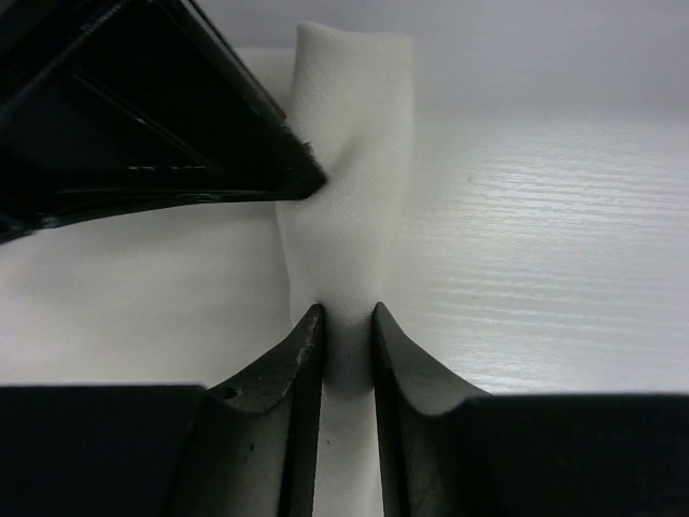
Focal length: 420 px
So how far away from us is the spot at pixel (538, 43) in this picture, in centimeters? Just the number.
16.0
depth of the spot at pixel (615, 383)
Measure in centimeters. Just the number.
16.1
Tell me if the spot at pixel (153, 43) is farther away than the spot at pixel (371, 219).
no
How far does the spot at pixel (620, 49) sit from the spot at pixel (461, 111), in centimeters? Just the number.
6.3
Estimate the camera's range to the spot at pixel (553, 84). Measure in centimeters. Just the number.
16.0
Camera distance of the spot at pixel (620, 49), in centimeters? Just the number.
15.7
